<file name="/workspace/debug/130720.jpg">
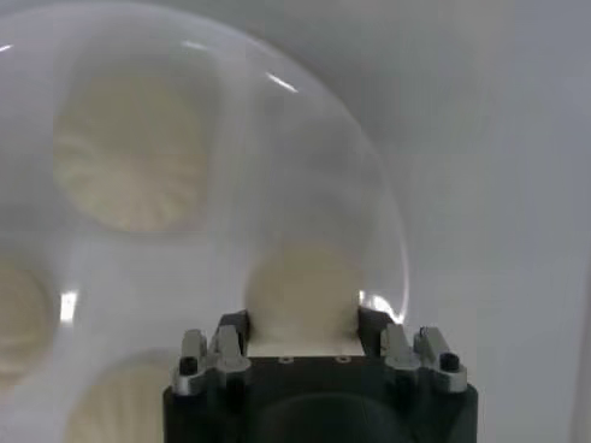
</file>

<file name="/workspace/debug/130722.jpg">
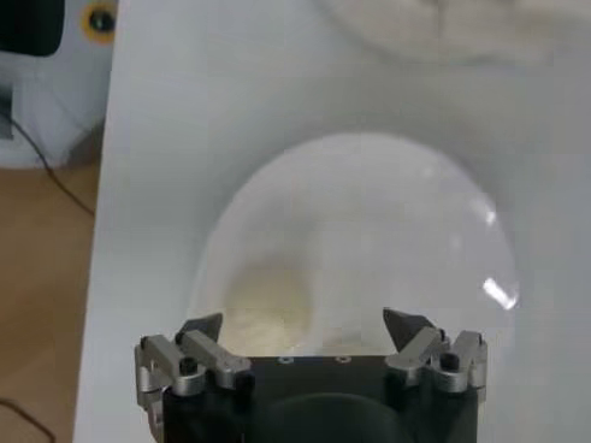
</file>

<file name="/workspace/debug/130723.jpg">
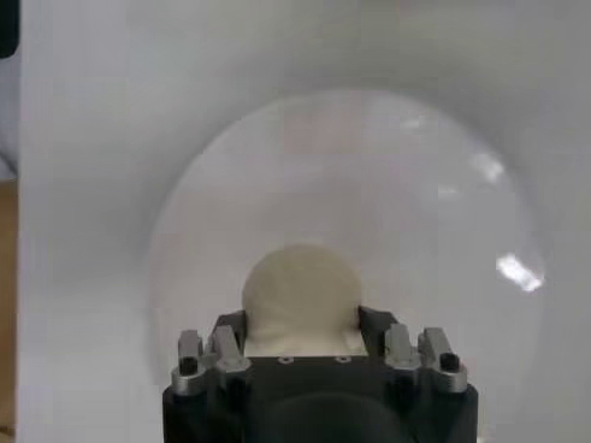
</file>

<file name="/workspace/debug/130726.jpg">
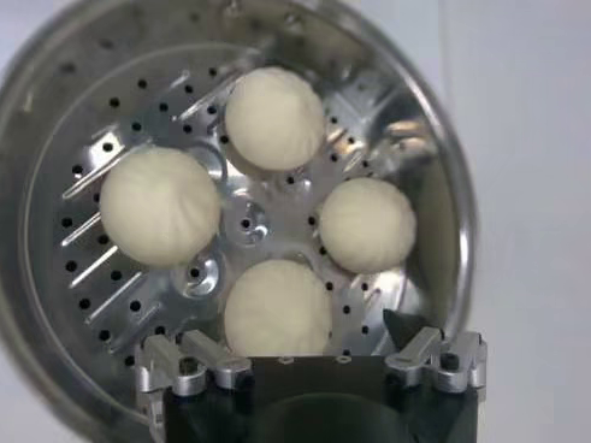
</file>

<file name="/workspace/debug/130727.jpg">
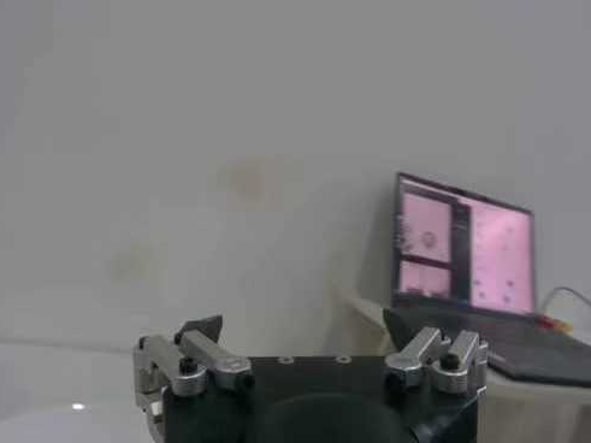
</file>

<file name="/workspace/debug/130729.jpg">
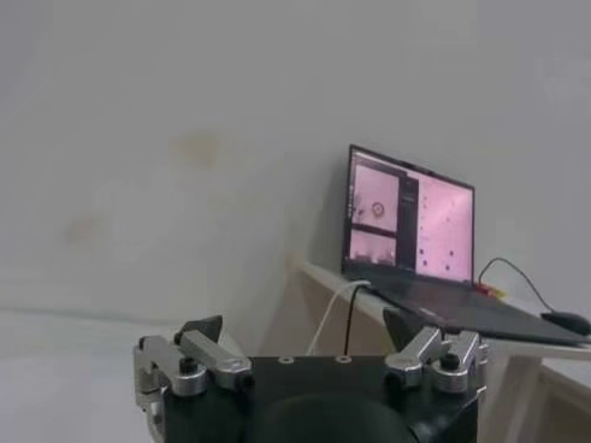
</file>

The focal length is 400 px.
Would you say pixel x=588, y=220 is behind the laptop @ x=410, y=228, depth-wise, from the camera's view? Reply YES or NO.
YES.
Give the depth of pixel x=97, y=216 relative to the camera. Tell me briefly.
Somewhere near 0.643m.
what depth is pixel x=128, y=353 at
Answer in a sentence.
I'd say 0.556m.
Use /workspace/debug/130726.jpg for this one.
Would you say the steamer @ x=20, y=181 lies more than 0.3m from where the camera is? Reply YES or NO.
NO.
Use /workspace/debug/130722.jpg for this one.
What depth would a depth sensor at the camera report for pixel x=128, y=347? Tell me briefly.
Approximately 0.343m.
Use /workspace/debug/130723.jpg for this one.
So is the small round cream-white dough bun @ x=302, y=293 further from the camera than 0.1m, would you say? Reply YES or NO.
YES.
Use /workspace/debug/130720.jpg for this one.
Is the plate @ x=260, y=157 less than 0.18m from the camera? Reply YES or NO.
NO.
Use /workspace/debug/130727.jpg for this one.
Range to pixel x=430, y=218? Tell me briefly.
Roughly 0.774m.
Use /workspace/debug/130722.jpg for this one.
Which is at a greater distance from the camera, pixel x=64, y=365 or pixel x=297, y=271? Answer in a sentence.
Pixel x=64, y=365 is more distant.
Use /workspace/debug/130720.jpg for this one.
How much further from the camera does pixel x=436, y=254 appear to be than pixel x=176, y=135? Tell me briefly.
Around 0.065m, I think.
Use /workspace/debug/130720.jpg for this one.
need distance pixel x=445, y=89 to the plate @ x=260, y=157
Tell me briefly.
Approximately 0.143m.
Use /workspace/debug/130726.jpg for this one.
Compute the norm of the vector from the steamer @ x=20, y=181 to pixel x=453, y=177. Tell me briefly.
Around 0.271m.
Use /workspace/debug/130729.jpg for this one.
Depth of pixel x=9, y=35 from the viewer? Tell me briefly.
0.572m.
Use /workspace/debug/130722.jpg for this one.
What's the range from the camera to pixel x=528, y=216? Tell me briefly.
Maybe 0.418m.
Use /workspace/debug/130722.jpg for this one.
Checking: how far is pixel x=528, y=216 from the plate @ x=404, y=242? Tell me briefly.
0.144m or so.
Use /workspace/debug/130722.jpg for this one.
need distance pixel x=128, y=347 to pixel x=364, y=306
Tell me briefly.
Somewhere around 0.219m.
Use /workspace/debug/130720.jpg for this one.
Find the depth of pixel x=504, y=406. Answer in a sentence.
The camera is 0.320m from pixel x=504, y=406.
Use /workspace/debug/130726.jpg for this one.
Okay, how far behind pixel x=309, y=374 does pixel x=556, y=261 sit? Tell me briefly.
Roughly 0.274m.
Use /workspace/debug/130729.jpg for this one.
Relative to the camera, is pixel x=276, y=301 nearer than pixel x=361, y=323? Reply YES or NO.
NO.
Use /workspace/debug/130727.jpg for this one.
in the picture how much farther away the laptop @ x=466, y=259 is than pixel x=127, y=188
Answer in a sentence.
I'd say 0.147m.
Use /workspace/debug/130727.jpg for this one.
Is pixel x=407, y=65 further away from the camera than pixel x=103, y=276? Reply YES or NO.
YES.
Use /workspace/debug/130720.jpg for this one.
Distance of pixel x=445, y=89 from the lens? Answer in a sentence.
That's 0.280m.
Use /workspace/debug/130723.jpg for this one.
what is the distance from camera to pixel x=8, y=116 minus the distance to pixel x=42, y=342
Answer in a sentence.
Pixel x=8, y=116 is 0.458m farther back.
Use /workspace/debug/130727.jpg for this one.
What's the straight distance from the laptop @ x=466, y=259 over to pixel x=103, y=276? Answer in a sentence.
The distance is about 0.665m.
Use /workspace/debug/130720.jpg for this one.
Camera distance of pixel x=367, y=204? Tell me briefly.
Depth: 0.252m.
